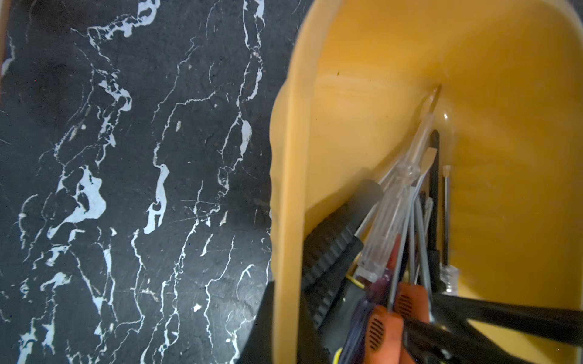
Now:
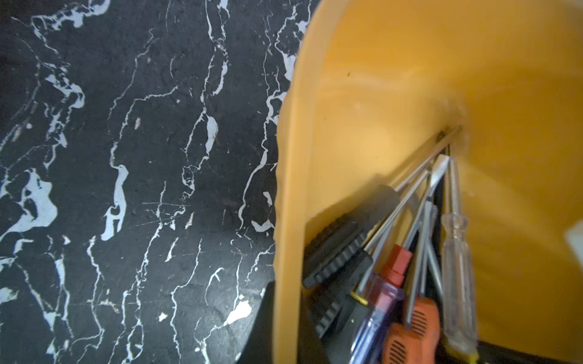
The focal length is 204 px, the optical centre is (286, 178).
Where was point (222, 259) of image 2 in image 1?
[253, 256]
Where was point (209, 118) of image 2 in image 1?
[244, 122]
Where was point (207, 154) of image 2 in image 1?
[241, 156]
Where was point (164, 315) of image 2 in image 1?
[198, 306]
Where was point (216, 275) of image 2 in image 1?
[247, 271]
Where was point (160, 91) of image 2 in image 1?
[199, 96]
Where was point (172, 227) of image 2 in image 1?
[208, 223]
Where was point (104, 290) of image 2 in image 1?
[145, 280]
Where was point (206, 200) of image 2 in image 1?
[240, 199]
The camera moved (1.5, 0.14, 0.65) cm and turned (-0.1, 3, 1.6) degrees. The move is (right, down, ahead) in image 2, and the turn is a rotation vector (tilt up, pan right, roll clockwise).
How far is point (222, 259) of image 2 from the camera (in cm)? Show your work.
Match in image 1: (253, 256)
Lens distortion: small
Without the rotation = (253, 256) rotated by (0.1, -3, -1.6) degrees = (244, 257)
Parallax in x = 244 - 222 = 22 px
Pixels from centre = 244 - 286 = -42 px
Depth = (focal length × move right - pixels from centre × move ahead) / parallax = (204 × 1.5 - (-42) × 0.65) / 22 = (306 - (-27.3)) / 22 = 333.3 / 22 = 15.2 cm
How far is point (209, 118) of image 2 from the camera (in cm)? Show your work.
Match in image 1: (244, 122)
Lens distortion: small
Without the rotation = (244, 122) rotated by (0.1, -3, -1.6) degrees = (231, 122)
Parallax in x = 231 - 209 = 22 px
Pixels from centre = 231 - 286 = -55 px
Depth = (focal length × move right - pixels from centre × move ahead) / parallax = (204 × 1.5 - (-55) × 0.65) / 22 = (306 - (-35.75)) / 22 = 341.75 / 22 = 15.5 cm
